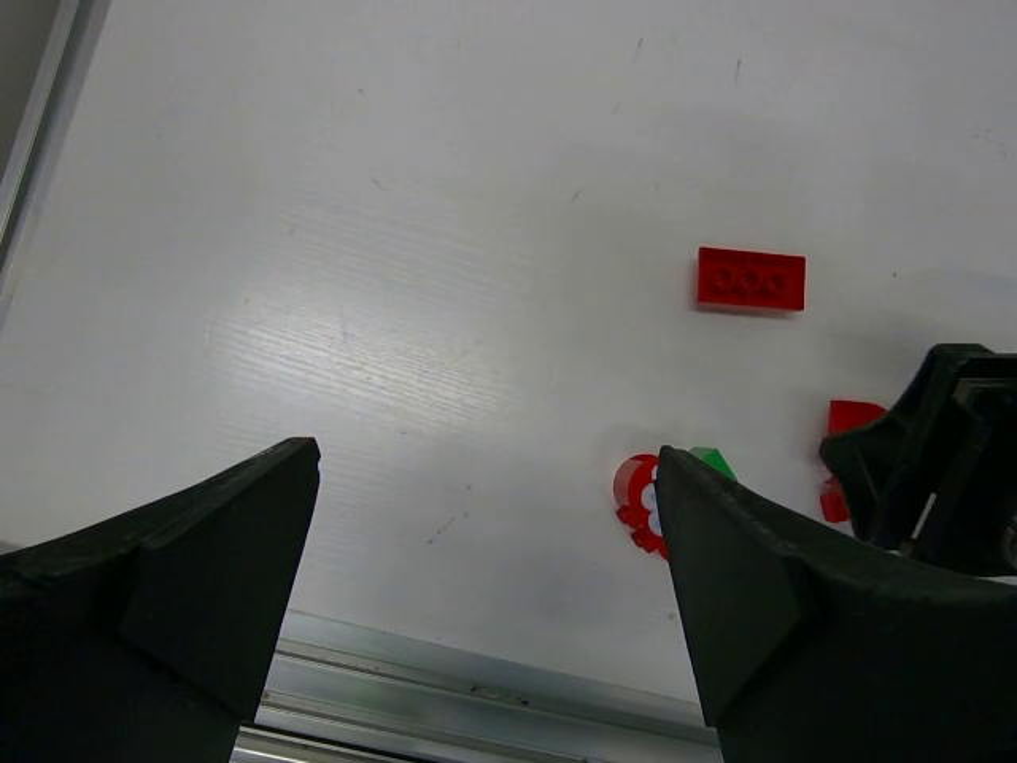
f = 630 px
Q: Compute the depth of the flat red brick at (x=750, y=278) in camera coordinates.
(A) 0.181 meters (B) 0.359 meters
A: (B)
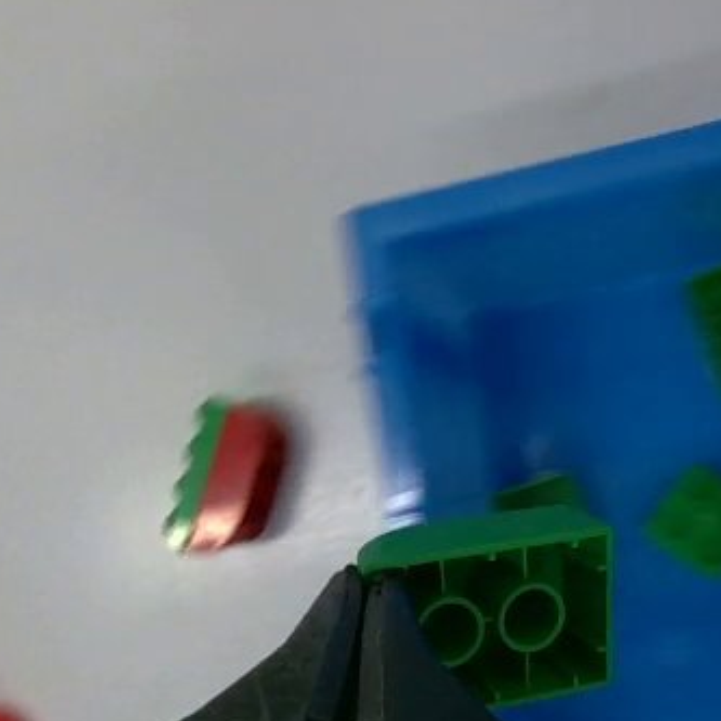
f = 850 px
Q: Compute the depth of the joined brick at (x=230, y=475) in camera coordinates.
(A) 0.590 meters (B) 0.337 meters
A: (B)
